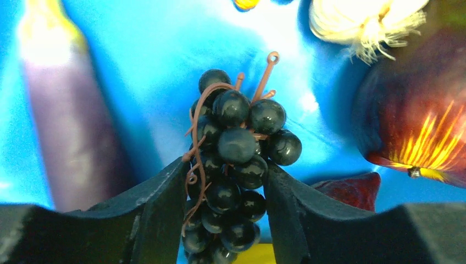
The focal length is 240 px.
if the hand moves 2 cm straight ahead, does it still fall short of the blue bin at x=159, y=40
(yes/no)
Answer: Yes.
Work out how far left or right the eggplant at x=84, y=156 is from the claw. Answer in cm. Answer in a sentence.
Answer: The lateral move that lines the hand up with the eggplant at x=84, y=156 is 8 cm left.
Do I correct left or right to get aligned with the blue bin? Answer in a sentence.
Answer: To center on the blue bin, the arm must translate left.
